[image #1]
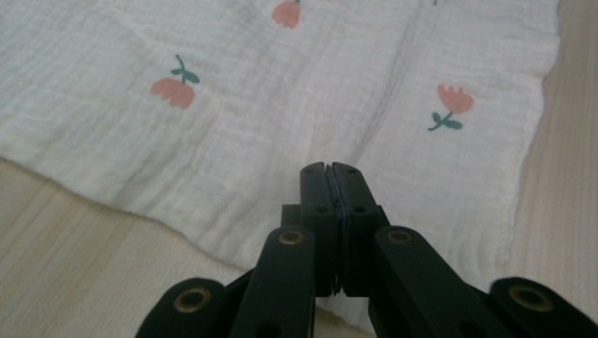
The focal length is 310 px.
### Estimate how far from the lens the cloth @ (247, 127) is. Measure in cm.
12.6 cm

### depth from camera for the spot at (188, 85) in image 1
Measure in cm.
13.4 cm

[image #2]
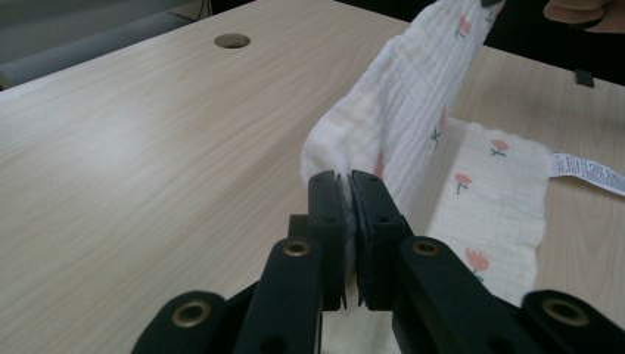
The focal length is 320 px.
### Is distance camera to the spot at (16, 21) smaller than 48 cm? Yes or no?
no

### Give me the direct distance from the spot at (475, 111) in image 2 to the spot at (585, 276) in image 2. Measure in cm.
20.1 cm

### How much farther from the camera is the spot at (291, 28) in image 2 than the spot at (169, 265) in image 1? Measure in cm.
37.7 cm

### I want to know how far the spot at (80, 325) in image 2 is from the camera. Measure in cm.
17.9 cm

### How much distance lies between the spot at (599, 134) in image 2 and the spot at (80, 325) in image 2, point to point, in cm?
49.4 cm

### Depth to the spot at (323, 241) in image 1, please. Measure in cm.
7.7 cm

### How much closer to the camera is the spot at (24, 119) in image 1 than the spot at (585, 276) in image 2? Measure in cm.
10.5 cm

